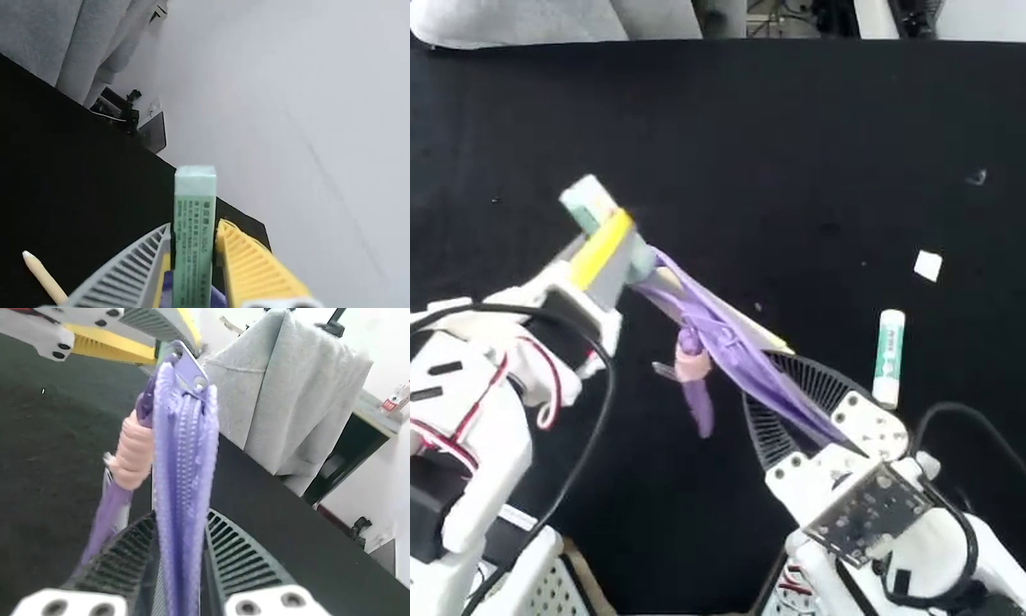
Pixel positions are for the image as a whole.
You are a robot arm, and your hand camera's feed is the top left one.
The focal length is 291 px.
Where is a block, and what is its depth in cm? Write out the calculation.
Pixel: (195, 231)
Edges: (174, 235), (213, 237)
Apparent span = sqrt((213 - 174)**2 + (237 - 235)**2) = 39 px
True span ~ 1.6 cm
Distance from the camera = focal length * true span / apparent span = 291 * 1.6 / 39 = 11.9 cm
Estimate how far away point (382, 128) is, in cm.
70.3
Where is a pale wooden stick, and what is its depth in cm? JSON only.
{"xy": [42, 279], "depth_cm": 28.8}
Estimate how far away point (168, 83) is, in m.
1.40
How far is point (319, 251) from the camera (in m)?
0.68
